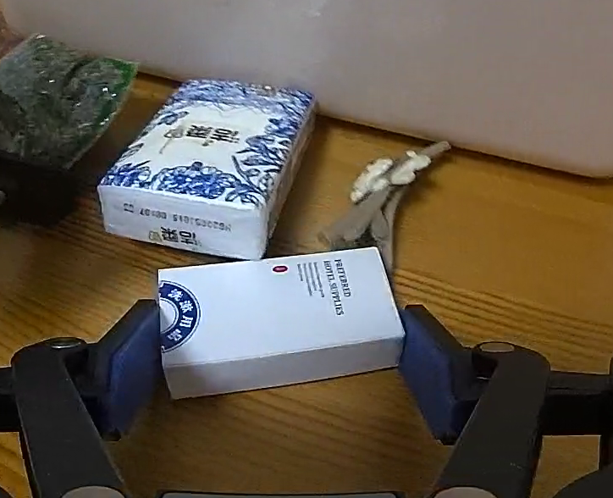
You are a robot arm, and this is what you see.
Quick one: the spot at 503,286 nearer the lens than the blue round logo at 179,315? no
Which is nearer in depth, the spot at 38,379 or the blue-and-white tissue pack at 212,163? Measured from the camera, the closer of the spot at 38,379 and the blue-and-white tissue pack at 212,163 is the spot at 38,379.
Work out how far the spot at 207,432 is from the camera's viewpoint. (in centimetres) The spot at 207,432 has a depth from the camera of 15.2 centimetres.
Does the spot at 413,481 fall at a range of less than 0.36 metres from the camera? yes
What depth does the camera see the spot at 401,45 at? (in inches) The camera is separated from the spot at 401,45 by 7.1 inches.
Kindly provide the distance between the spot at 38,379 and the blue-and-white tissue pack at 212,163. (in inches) Between the spot at 38,379 and the blue-and-white tissue pack at 212,163, the distance is 3.7 inches.
